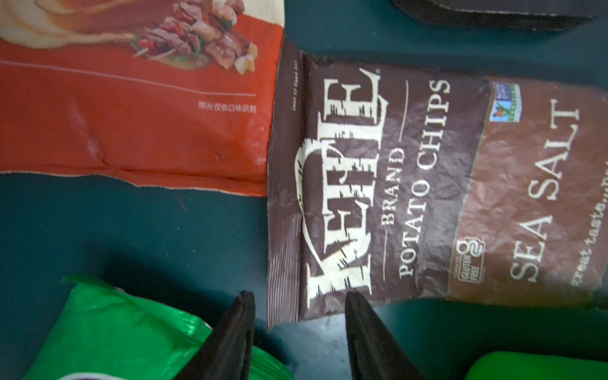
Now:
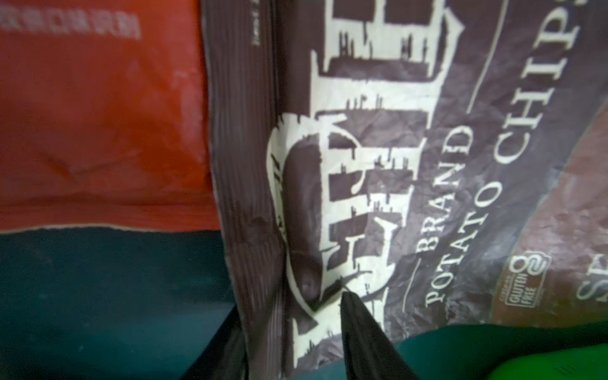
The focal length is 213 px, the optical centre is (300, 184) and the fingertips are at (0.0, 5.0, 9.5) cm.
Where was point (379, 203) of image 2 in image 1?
[357, 191]
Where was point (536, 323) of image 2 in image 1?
[486, 299]
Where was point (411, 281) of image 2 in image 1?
[385, 252]
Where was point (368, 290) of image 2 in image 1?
[356, 255]
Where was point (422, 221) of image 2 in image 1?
[382, 202]
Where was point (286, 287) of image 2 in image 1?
[302, 238]
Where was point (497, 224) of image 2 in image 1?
[437, 212]
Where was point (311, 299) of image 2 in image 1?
[318, 250]
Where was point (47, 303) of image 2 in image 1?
[179, 233]
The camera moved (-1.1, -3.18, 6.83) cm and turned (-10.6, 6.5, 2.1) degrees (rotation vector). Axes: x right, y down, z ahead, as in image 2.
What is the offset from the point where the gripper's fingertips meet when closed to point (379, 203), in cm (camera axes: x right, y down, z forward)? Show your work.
In image 1: (357, 191)
Lens distortion: small
Corrected for the turn = (357, 191) rotated by (10.6, -6.5, -2.1) degrees = (332, 150)
Parallax in y = 150 - 203 = -53 px
Pixels from centre = 150 - 184 = -34 px
Depth = (focal length * move down - pixels from centre * move ahead) / parallax = (213 * (-3.18) - (-34) * 6.83) / (-53) = (-677.34 - (-232.22)) / (-53) = -445.12 / (-53) = 8.4 cm
Right of the camera = (x - centre x) * depth / focal length = (379 - 300) * 8.4 / 213 = 3.1 cm
Down from the camera = (y - centre y) * depth / focal length = (203 - 184) * 8.4 / 213 = 0.7 cm
From the fingertips = (right, down, depth) - fingertips = (3.1, 0.7, 8.4) - (0.0, 5.0, 9.5) = (3.1, -4.3, -1.1) cm
Between the fingers? no
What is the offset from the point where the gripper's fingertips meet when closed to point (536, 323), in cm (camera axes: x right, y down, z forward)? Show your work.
In image 1: (486, 299)
Lens distortion: small
Corrected for the turn = (486, 299) rotated by (10.6, -6.5, -2.1) degrees = (439, 240)
Parallax in x = 439 - 536 = -97 px
Pixels from centre = 439 - 300 = 139 px
Depth = (focal length * move right - pixels from centre * move ahead) / parallax = (213 * (-1.1) - 139 * 6.83) / (-97) = (-234.3 - 949.37) / (-97) = -1183.67 / (-97) = 12.2 cm
Right of the camera ≈ 13.5 cm
Down from the camera ≈ 7.5 cm
From the fingertips = (right, down, depth) - fingertips = (13.5, 7.5, 12.2) - (0.0, 5.0, 9.5) = (13.5, 2.5, 2.7) cm
Between the fingers? no
